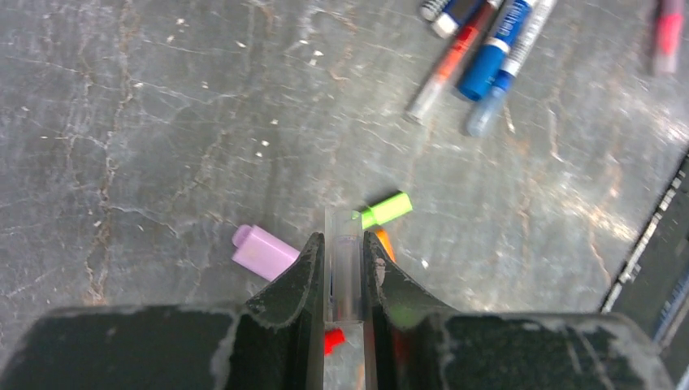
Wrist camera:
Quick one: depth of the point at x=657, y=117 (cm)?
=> 26.5 cm
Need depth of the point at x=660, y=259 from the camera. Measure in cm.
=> 28.8 cm
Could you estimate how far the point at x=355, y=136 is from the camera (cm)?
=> 21.6 cm
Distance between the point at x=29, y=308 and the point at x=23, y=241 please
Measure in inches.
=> 1.5 in
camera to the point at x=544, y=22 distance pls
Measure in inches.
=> 9.1 in
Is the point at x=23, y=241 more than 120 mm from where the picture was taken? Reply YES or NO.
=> YES
